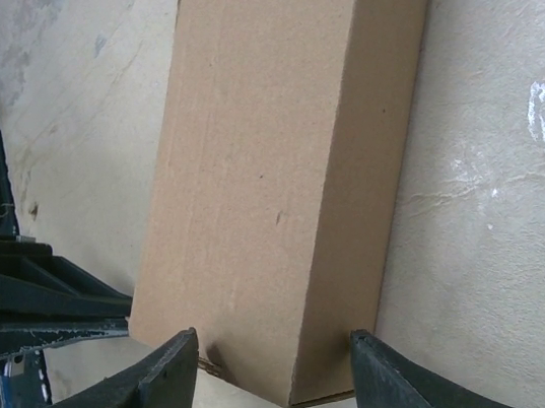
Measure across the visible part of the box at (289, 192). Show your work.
Actual size ≈ 9.8 cm
Edge pixels: (155, 172), (392, 209)
Size in pixels = sqrt((392 - 155)^2 + (209 - 172)^2) = 240 px
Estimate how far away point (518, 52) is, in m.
0.15
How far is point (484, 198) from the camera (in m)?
0.15
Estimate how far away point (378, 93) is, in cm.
15.2
